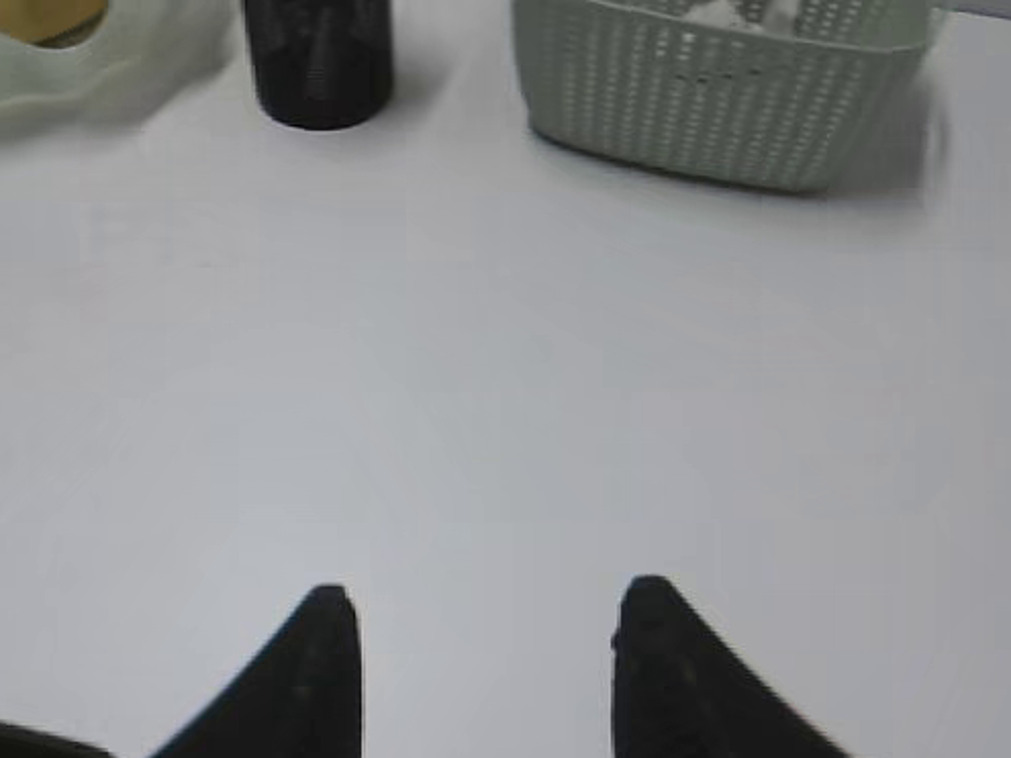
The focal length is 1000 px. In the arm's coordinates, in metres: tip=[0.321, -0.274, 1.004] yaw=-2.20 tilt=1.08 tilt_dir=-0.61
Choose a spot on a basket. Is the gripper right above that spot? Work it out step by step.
Basket: pixel (728, 82)
Going straight down, the gripper lands: below the picture
Offset right in the picture: about 0.109 m
Offset up in the picture: about 0.357 m
Picture right, in the arm's axes = (cos(yaw), sin(yaw)) = (cos(-2.20), sin(-2.20)) = (-0.589, -0.808)
Picture up, in the arm's axes = (-sin(yaw), cos(yaw)) = (0.808, -0.589)
Move = offset right * picture right + offset up * picture up = 0.109 * (-0.589, -0.808) + 0.357 * (0.808, -0.589) = (0.224, -0.298) m
New position = tip + move = (0.321, -0.274) + (0.224, -0.298) = (0.545, -0.572) m
Length of the move = sqrt(0.224^2 + (-0.298)^2) = 0.373 m
Lined up (within 0.02 m)? 0.373 >= 0.02, so no
